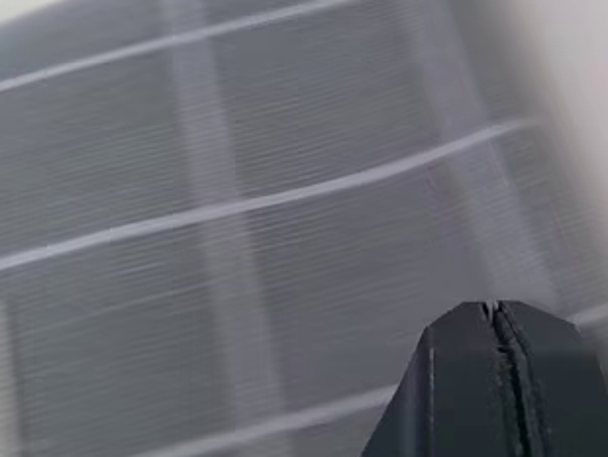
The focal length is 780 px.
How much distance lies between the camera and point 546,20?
0.125m

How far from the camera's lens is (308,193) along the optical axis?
0.114m

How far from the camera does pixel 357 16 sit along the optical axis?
0.124 m

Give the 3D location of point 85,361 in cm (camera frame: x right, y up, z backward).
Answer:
(-3.0, -1.9, -11.1)

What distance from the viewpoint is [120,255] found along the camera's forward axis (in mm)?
117

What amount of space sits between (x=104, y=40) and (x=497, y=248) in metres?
0.074

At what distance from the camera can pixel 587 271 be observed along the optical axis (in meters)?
0.098

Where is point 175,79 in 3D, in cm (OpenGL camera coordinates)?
(-2.0, 2.3, -12.8)

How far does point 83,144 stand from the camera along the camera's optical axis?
127 mm

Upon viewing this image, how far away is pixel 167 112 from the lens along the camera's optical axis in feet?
0.411

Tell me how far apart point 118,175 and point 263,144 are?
2.3 cm

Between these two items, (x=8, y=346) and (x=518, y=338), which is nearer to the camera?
(x=518, y=338)

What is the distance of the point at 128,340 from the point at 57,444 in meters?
0.016

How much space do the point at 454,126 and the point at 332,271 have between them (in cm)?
2.8

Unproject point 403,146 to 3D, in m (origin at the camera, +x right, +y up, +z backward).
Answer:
(0.015, 0.012, -0.113)

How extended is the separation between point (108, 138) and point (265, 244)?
0.032m

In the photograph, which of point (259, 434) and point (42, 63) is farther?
point (42, 63)

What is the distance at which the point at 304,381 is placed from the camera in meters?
0.102

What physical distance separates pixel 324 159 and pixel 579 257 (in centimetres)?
4.0

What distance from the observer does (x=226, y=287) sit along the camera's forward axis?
111 mm
